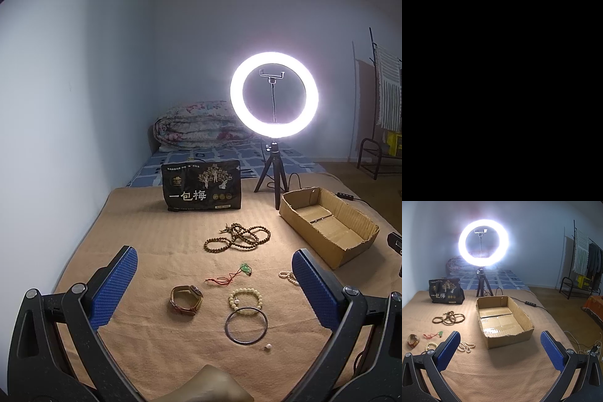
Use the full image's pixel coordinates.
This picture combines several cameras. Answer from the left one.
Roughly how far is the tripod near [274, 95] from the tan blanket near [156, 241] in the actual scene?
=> In the real scene, the tripod near [274, 95] and the tan blanket near [156, 241] are separated by 50.8cm, point to point.
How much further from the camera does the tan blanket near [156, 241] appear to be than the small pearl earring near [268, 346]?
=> The front-to-back separation from the small pearl earring near [268, 346] back to the tan blanket near [156, 241] is 25.7cm.
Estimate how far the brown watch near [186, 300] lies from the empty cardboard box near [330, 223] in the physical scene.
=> A straight line from the empty cardboard box near [330, 223] to the brown watch near [186, 300] would be 42.6cm long.
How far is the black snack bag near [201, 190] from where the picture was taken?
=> The black snack bag near [201, 190] is at a depth of 56.7cm.
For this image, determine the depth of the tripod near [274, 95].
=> Measured from the camera, the tripod near [274, 95] is 44.7cm away.
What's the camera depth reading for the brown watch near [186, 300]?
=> Relative to the camera, the brown watch near [186, 300] sits at a depth of 32.0cm.
